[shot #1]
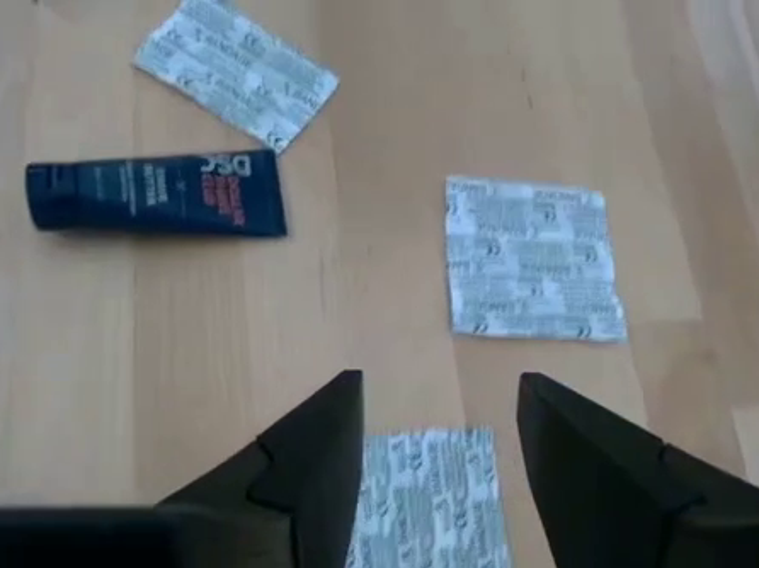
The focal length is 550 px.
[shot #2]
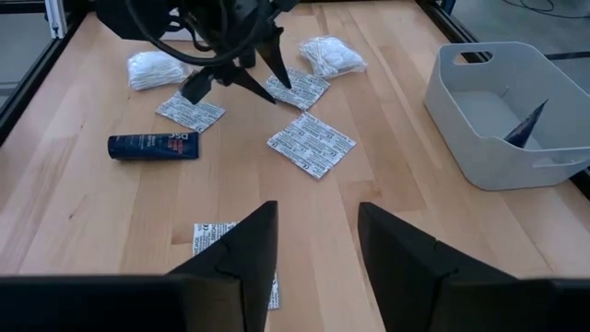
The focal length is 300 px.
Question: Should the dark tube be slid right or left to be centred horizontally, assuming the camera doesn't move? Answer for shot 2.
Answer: Right

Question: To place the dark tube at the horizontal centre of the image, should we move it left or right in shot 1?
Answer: Right

